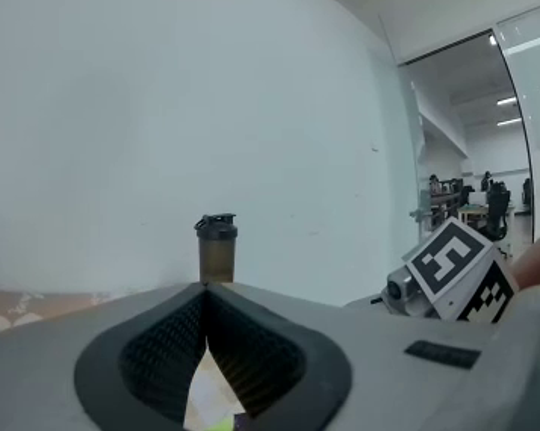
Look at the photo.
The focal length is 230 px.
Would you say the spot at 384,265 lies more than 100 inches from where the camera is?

no

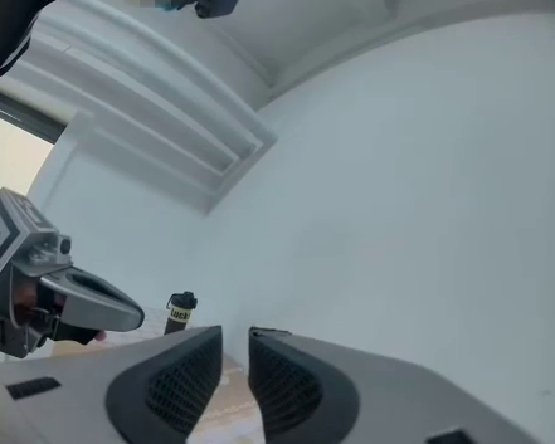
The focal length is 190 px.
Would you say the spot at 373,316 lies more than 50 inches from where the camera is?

no

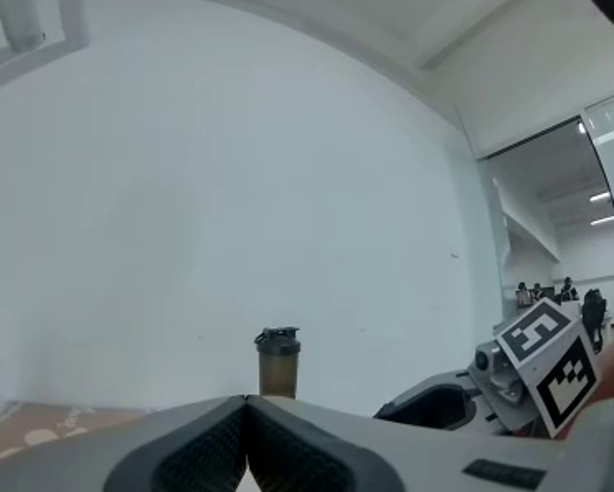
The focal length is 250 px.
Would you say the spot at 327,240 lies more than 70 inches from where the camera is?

no

